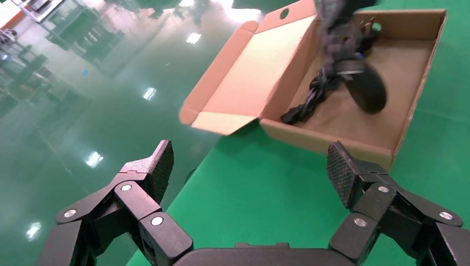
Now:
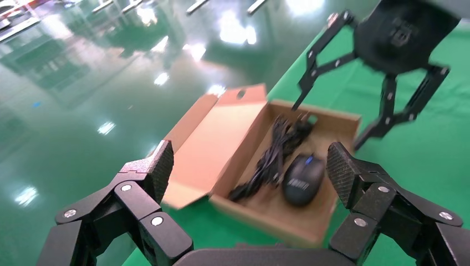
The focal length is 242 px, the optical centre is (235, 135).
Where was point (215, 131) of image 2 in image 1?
[259, 58]
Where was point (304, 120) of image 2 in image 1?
[368, 28]
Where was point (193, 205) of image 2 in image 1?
[242, 135]
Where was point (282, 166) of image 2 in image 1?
[342, 83]
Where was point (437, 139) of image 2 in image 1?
out of view
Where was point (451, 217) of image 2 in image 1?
on the gripper
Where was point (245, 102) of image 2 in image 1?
[290, 20]
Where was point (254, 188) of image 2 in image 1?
[309, 110]
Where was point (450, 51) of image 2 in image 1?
out of view
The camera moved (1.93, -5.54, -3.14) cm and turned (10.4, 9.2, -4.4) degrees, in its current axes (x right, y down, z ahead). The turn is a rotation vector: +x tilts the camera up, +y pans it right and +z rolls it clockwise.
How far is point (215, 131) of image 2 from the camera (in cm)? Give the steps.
Same point in image 1: (259, 58)
Lens distortion: small
Without the rotation = (259, 58) rotated by (-10.4, -9.2, 4.4) degrees = (224, 105)
Parallax in y = 105 - 131 = -26 px
Pixels from centre = 105 - 135 = -30 px
Depth = (focal length × move down - pixels from centre × move ahead) / parallax = (242 × (-5.54) - (-30) × (-3.14)) / (-26) = (-1340.68 - 94.2) / (-26) = -1434.88 / (-26) = 55.2 cm
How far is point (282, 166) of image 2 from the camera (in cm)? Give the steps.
Same point in image 1: (342, 83)
Lens distortion: small
Without the rotation = (342, 83) rotated by (-10.4, -9.2, 4.4) degrees = (298, 136)
Parallax in y = 136 - 166 = -30 px
Pixels from centre = 136 - 135 = 1 px
Depth = (focal length × move down - pixels from centre × move ahead) / parallax = (242 × (-5.54) - 1 × (-3.14)) / (-30) = (-1340.68 - (-3.14)) / (-30) = -1337.54 / (-30) = 44.6 cm
